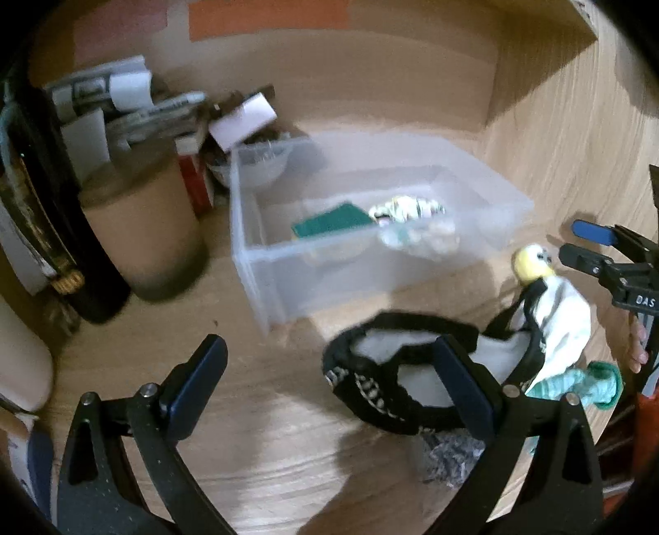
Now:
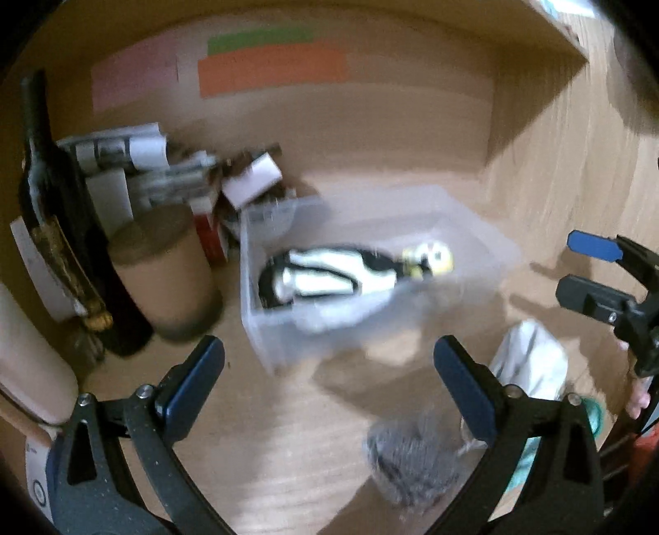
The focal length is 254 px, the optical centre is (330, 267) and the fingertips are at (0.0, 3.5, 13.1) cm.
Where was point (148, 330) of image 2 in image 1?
[126, 291]
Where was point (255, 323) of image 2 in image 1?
[250, 259]
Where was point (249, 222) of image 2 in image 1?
[239, 161]
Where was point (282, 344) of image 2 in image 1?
[279, 293]
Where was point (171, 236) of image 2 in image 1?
[150, 169]
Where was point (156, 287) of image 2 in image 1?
[131, 231]
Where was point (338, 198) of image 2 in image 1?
[336, 142]
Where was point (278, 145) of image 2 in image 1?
[272, 87]
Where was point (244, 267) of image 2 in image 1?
[235, 204]
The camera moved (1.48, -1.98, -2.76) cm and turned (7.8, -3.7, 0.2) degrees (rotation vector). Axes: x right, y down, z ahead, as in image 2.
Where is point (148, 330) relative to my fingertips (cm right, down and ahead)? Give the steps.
In image 1: (126, 291)
Lens distortion: too large to triangulate
Depth by eye: about 21.0 cm
Right of the camera: about -19.1 cm
Down from the camera: about 6.7 cm
From the fingertips = (right, down, depth) - fingertips = (-19.1, 6.7, 21.0) - (0.0, 3.5, 13.1) = (-19.1, 3.2, 7.9) cm
Would the fingertips close on that exact spot? no
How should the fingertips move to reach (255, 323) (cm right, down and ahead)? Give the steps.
In image 1: (250, 259)
Lens distortion: too large to triangulate
Depth by eye: about 14.4 cm
Right of the camera: about -4.5 cm
Down from the camera: about 3.4 cm
From the fingertips = (right, down, depth) - fingertips = (-4.5, 3.4, 14.4) - (0.0, 3.5, 13.1) = (-4.5, -0.1, 1.3) cm
Would the fingertips close on that exact spot? maybe
